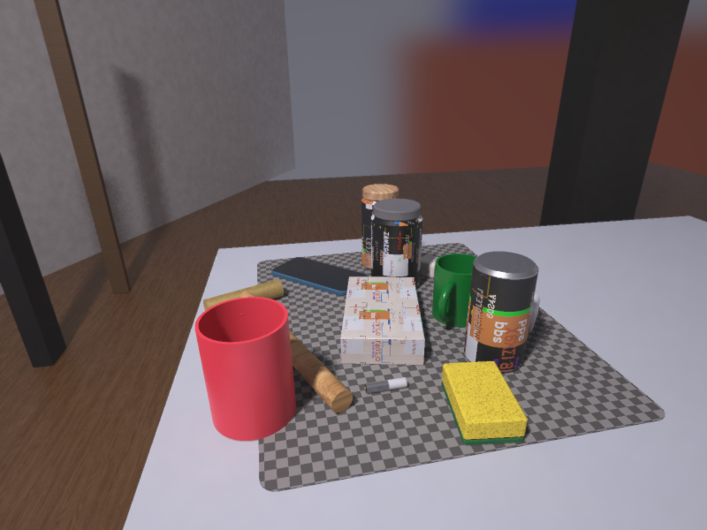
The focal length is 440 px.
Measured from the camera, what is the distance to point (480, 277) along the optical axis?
0.45 m

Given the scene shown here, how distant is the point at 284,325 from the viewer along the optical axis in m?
0.39

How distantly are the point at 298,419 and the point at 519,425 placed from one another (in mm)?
204

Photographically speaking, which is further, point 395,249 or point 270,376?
point 395,249

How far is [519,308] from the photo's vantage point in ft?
1.47

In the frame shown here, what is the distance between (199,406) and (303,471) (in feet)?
0.46

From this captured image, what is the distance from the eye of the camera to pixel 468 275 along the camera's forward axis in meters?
0.54

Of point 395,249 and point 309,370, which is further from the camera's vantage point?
point 395,249

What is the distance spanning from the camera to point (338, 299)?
64.7 centimetres

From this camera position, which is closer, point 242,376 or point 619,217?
point 242,376

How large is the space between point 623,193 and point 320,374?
1711 millimetres

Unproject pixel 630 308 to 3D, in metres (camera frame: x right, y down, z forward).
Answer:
(0.387, 0.061, 0.610)

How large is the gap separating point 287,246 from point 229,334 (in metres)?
0.42

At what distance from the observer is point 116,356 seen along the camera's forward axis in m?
1.91

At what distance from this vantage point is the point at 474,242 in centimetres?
85.2

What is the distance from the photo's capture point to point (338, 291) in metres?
0.65

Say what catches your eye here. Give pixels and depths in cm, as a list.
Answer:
- mug (247, 367): 36.9 cm
- jar (396, 238): 61.6 cm
- can (500, 308): 44.8 cm

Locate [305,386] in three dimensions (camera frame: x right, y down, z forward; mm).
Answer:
(-52, 131, 468)
